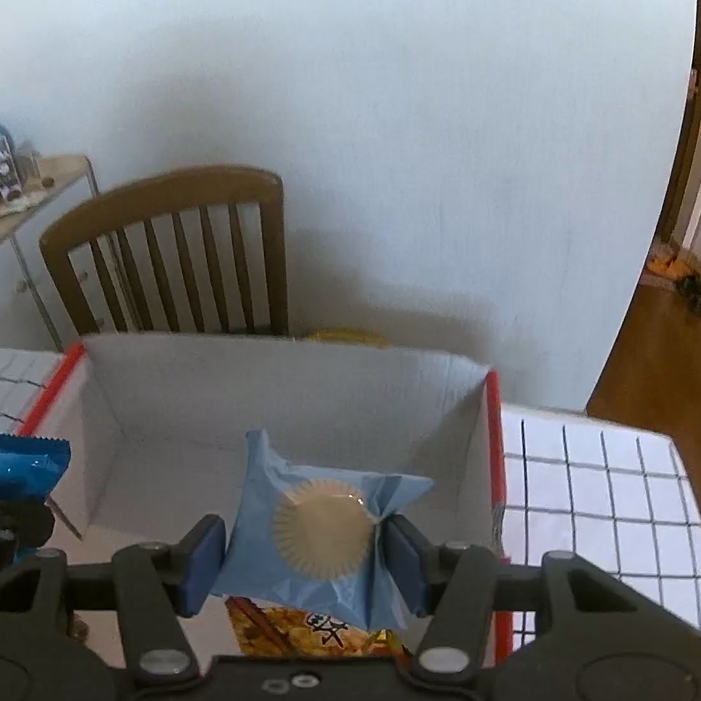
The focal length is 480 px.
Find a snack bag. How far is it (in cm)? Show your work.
Position in the image: (304, 548)
Edges: (305, 611), (340, 469)
Size in the image = √((340 - 305)² + (611 - 469)²) = 146 px
Physical size ≈ 4.5 cm
Distance = focal length × physical size / size in the image = 480 × 4.5 / 146 = 14.8 cm
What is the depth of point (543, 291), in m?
0.998
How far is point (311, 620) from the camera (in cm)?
20.9
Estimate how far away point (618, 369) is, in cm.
151.8
